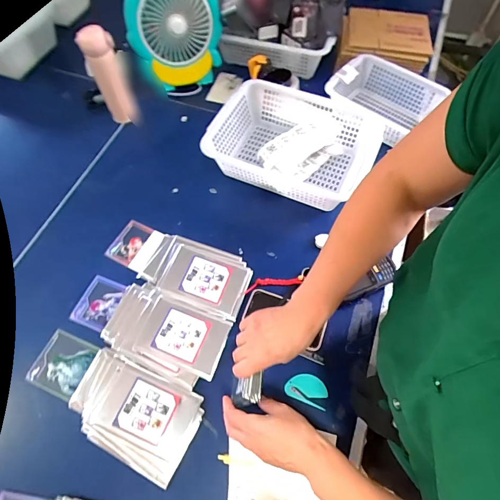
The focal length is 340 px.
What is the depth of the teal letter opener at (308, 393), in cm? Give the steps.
Edges: (287, 381), (328, 397)
Actual span: about 7.7 cm
Apparent span = sqrt((328 - 287)^2 + (397 - 381)^2) = 44 px
Distance from the camera = focal length * actual span / apparent span = 340 * 7.7 / 44 = 59.5 cm
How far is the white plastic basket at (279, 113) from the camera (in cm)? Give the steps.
Edges: (215, 115), (369, 171)
Actual span: about 37.9 cm
Apparent span = sqrt((369 - 215)^2 + (171 - 115)^2) = 164 px
Distance from the camera = focal length * actual span / apparent span = 340 * 37.9 / 164 = 78.6 cm
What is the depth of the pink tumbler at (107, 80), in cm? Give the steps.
Edges: (85, 26), (136, 121)
Actual span: about 26.1 cm
Apparent span = sqrt((136 - 85)^2 + (121 - 26)^2) = 108 px
Distance from the camera = focal length * actual span / apparent span = 340 * 26.1 / 108 = 82.2 cm
